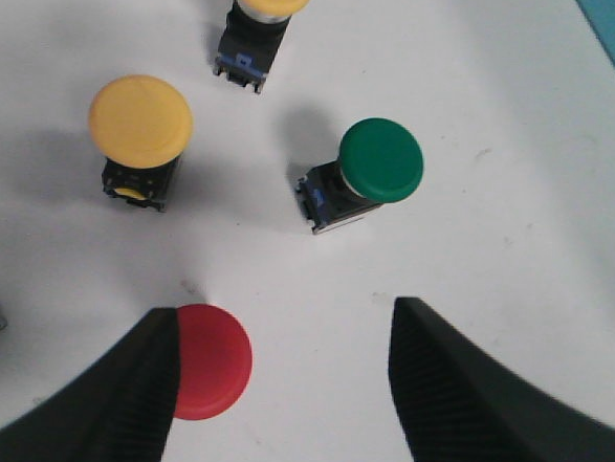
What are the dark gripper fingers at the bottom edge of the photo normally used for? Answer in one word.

Gripping

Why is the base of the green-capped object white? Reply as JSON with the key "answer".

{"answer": "The base of the green-capped object is black, not white."}

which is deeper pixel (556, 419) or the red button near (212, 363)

the red button near (212, 363)

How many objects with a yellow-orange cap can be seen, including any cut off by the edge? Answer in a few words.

Two objects

